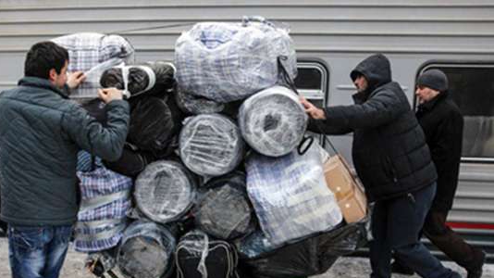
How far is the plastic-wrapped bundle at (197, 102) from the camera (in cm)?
369.3
